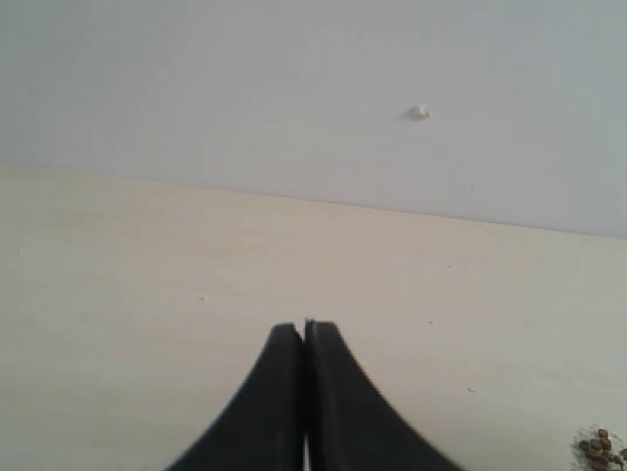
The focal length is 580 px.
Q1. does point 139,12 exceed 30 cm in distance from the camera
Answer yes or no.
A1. Yes.

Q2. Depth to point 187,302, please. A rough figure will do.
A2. 49 cm.

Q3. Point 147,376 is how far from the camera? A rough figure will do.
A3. 41 cm.

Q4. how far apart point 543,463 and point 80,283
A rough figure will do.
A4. 38 cm.

